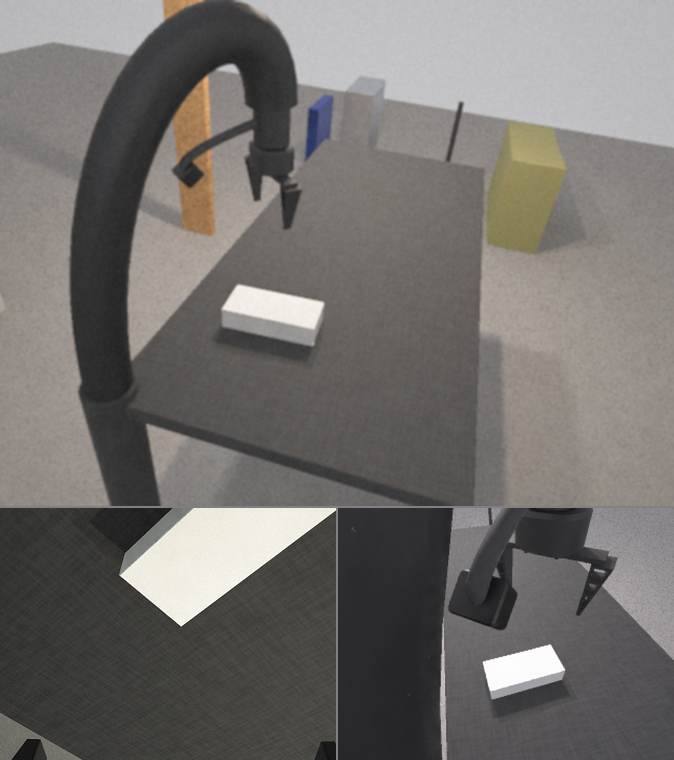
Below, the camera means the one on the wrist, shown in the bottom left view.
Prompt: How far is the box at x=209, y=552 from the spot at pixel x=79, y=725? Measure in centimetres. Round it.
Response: Approximately 35 cm.

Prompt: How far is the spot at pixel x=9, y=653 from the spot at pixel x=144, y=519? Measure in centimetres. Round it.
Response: Approximately 25 cm.

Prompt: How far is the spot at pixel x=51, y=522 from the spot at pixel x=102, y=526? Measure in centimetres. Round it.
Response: Approximately 5 cm.

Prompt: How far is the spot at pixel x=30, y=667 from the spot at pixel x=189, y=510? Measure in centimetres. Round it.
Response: Approximately 30 cm.

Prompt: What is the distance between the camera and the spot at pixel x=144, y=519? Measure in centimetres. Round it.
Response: Approximately 38 cm.

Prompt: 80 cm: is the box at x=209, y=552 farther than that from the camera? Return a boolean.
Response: False

